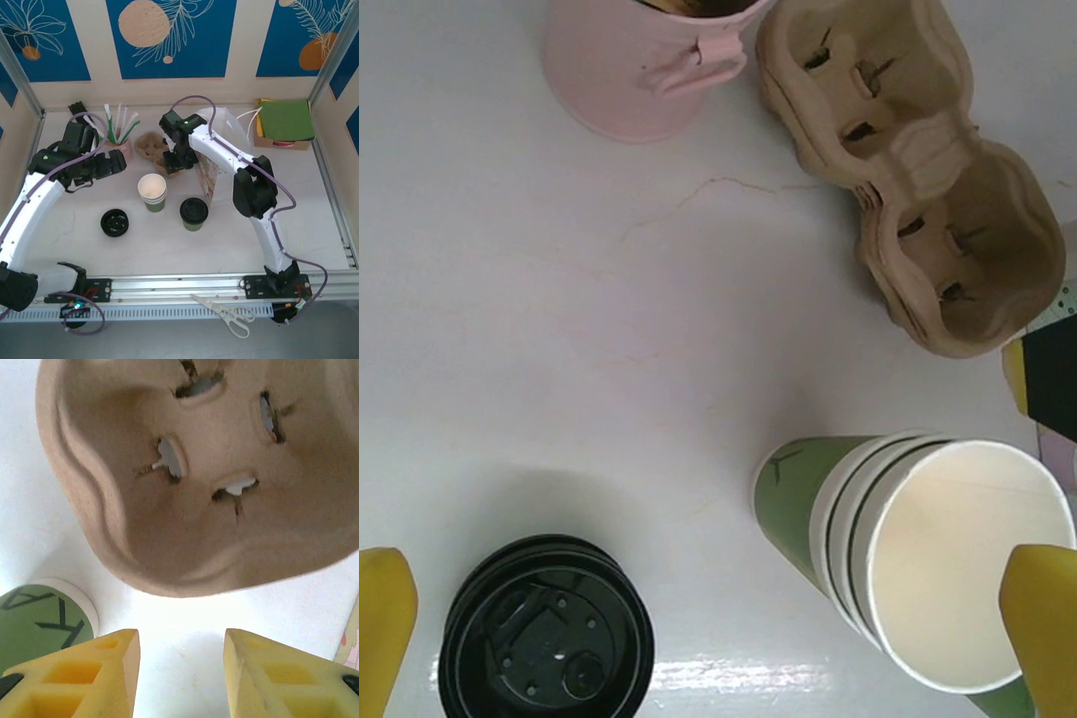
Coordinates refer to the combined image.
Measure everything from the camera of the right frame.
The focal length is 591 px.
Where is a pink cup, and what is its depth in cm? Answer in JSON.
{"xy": [643, 67], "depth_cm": 24.5}
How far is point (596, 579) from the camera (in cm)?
26.4
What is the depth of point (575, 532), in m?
0.30
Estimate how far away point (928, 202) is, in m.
0.32
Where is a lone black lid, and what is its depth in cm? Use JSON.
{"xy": [546, 643], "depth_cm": 26.5}
